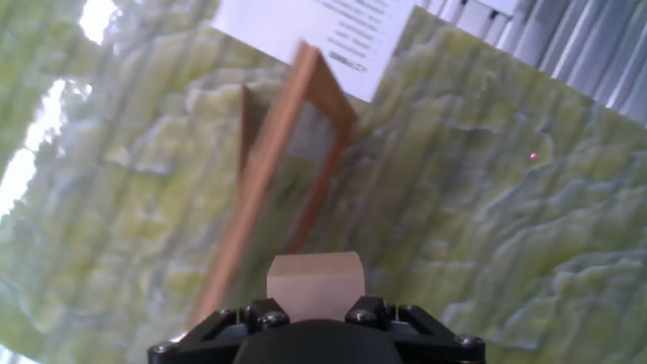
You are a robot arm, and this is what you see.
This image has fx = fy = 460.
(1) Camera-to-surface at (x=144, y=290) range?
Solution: 0.559 m.
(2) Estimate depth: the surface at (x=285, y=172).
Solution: 0.379 m.
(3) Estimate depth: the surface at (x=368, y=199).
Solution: 0.565 m.
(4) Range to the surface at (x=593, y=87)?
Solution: 0.571 m.
